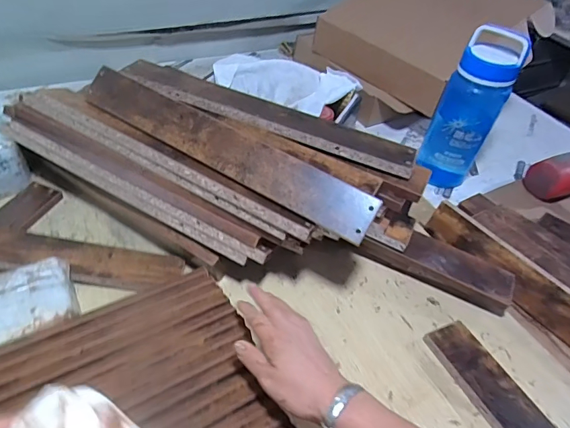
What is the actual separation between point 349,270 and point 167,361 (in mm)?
325

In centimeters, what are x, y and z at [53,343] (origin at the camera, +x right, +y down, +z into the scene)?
(-26.6, 14.9, 46.5)

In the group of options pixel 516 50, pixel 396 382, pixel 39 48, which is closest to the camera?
pixel 396 382

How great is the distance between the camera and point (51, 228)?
2.154 feet

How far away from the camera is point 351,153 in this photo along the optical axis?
23.88 inches

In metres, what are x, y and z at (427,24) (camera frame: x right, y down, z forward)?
(0.313, -0.420, 0.973)

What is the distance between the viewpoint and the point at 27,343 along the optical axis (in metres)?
0.462

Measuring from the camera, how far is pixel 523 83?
2.256 meters

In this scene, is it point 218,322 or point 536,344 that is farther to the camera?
point 536,344

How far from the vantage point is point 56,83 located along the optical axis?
994mm

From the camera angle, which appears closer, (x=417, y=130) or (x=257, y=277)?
(x=257, y=277)

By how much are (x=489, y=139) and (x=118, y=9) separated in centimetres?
95.4

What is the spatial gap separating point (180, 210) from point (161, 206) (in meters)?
0.032

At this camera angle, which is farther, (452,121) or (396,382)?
(452,121)

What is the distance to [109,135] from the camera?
1.943 ft

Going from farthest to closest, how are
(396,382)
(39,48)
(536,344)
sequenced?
(39,48), (536,344), (396,382)

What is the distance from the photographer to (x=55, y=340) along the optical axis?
0.467 meters

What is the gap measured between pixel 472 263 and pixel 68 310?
57.1 cm

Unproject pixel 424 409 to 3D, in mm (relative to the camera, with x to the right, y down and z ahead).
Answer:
(169, 239, 536)

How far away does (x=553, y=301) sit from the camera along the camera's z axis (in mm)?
653

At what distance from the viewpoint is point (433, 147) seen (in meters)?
0.864

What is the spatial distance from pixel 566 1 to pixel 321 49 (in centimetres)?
134.2

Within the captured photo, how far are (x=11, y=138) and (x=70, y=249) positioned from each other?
0.224 meters
